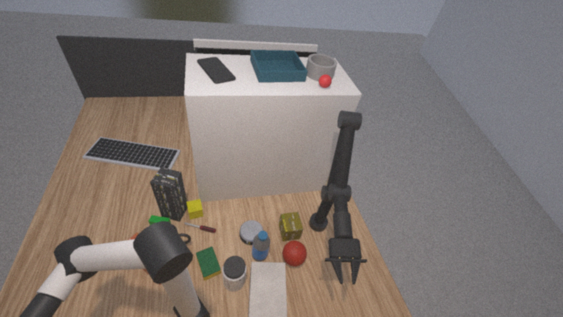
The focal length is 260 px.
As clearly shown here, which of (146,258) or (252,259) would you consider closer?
(146,258)

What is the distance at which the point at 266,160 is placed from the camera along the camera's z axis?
93.6 centimetres

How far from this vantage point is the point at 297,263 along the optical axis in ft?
2.832

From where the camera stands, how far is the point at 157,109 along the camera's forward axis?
4.526 feet

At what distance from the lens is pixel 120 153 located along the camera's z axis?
1122mm

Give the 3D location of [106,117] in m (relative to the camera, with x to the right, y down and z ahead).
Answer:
(-0.851, -0.200, 1.288)

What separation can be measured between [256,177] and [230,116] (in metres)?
0.303

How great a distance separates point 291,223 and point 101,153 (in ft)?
2.772

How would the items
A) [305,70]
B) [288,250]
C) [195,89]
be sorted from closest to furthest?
[195,89], [305,70], [288,250]

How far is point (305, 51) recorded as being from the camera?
1077 millimetres

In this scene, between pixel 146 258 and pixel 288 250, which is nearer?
pixel 146 258

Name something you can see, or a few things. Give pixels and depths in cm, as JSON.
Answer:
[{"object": "jar", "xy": [234, 273], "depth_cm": 75.1}, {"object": "box", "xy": [290, 226], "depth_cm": 92.8}, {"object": "keyboard", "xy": [132, 154], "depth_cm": 113.1}, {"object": "phone", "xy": [216, 70], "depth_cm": 78.4}]

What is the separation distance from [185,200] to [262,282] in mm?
404

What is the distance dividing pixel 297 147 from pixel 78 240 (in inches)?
25.20

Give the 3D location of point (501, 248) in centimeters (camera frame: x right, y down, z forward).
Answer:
(175.4, 72.0, 211.5)

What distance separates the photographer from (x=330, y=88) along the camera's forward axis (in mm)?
816

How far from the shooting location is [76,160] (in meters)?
1.088

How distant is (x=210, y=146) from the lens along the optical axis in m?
0.834
